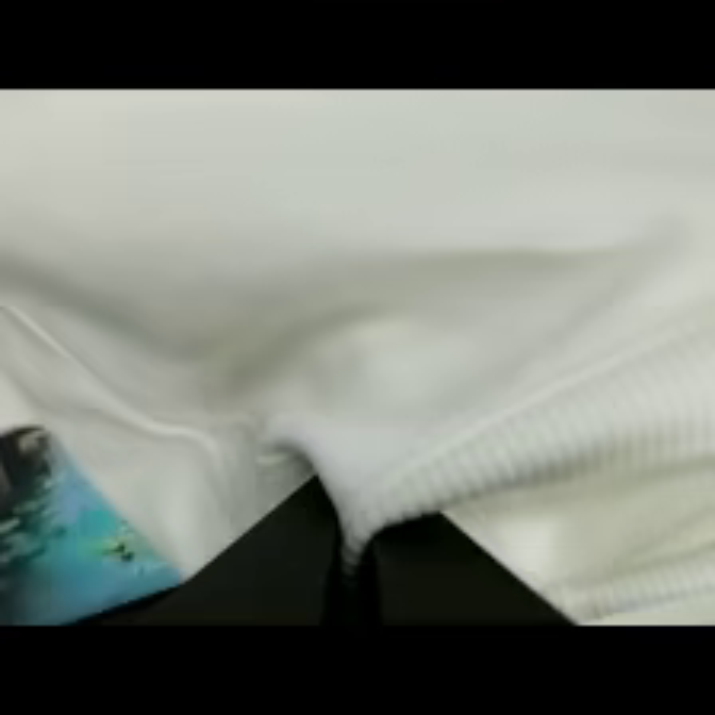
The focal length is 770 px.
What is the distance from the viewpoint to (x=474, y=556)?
0.130m

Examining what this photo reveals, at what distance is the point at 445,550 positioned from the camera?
0.432ft
